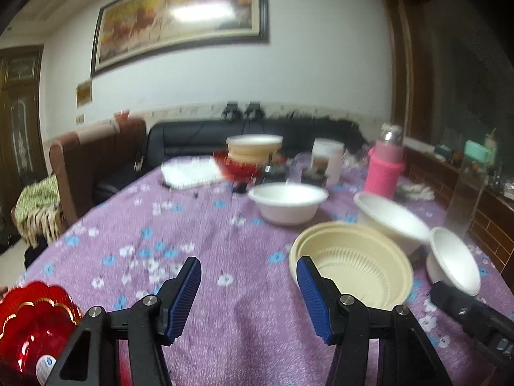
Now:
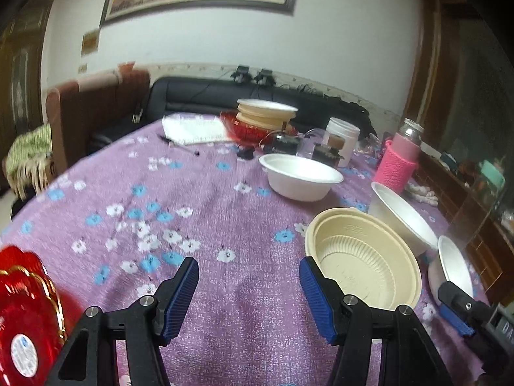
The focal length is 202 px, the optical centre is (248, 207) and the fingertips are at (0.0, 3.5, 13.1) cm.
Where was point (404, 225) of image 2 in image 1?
[388, 228]
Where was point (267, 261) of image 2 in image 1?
[262, 280]
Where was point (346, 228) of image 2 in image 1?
[335, 241]
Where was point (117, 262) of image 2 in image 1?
[132, 292]
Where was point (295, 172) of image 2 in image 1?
[282, 198]
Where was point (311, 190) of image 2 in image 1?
[298, 213]
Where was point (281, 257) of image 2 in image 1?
[274, 276]
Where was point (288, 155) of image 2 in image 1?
[277, 183]
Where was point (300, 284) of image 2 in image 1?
[292, 297]
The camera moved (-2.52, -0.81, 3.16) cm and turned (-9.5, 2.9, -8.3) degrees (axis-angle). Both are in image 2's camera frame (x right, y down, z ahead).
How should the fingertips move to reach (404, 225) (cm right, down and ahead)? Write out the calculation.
Match in image 1: (388, 228)
Lens distortion: too large to triangulate
Depth by eye ≈ 18.4 cm
Right of the camera ≈ 18.3 cm
Down from the camera ≈ 2.0 cm
Offset = (right, down, depth) - fingertips = (18.3, 2.0, 18.4) - (0.0, 3.5, 13.1) = (18.3, -1.5, 5.3) cm
Between the fingers? no
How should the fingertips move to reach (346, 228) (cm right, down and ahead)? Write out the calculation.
Match in image 1: (335, 241)
Lens distortion: too large to triangulate
Depth by eye ≈ 22.6 cm
Right of the camera ≈ 12.1 cm
Down from the camera ≈ 2.5 cm
Offset = (right, down, depth) - fingertips = (12.1, 2.5, 22.6) - (0.0, 3.5, 13.1) = (12.1, -1.0, 9.5) cm
Between the fingers? no
